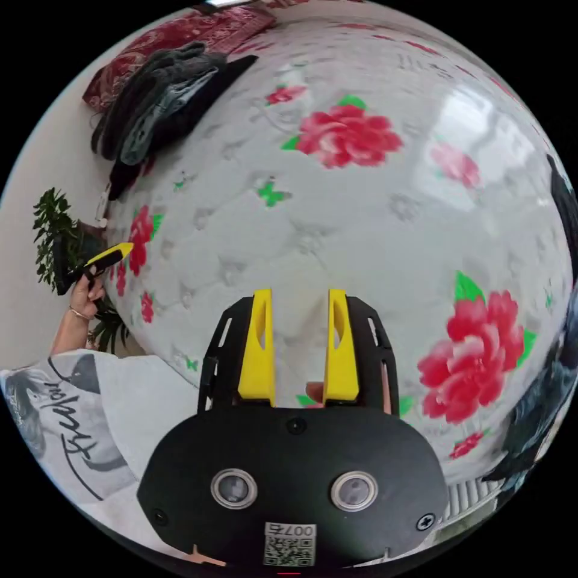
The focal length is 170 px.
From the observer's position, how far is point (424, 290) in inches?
6.43

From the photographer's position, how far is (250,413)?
0.048m

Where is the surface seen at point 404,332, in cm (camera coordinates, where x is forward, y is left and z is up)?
(17.5, -13.9, -4.4)

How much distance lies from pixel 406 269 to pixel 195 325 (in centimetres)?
35.6

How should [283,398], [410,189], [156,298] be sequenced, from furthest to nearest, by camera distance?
[156,298], [283,398], [410,189]

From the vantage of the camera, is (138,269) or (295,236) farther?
(138,269)

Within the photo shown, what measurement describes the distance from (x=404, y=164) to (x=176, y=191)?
445mm

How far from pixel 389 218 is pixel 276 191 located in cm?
15.7

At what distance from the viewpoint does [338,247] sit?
194 millimetres

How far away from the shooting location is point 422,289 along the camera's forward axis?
164mm

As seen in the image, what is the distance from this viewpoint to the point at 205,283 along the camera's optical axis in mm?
276

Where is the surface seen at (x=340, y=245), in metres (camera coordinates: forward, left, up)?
(0.193, -0.060, 0.061)

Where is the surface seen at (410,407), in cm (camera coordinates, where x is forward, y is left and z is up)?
(17.6, -17.4, -16.2)

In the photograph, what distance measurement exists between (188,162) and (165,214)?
0.137 metres

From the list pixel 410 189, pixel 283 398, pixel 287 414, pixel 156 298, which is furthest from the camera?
pixel 156 298

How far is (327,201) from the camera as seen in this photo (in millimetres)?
194

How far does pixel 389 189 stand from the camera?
16.4 centimetres

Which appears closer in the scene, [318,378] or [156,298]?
[318,378]

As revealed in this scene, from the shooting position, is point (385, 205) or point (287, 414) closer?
point (287, 414)

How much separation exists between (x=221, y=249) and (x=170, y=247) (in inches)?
6.38

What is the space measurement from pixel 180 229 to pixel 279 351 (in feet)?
1.012

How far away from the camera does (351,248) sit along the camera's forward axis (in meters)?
0.189

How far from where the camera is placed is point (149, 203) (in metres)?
0.345
